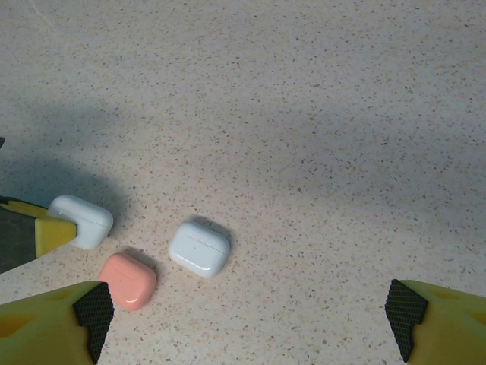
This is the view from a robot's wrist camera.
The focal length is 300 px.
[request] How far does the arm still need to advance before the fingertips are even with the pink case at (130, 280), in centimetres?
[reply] approx. 15.1 centimetres
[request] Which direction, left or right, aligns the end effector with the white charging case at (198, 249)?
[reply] left
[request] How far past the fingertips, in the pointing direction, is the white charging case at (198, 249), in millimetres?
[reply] approx. 164 millimetres
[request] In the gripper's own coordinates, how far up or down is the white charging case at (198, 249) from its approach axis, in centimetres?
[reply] down by 11.1 centimetres
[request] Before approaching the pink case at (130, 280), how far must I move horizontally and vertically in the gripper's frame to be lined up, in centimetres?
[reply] left by 11.4 centimetres, down by 14.1 centimetres
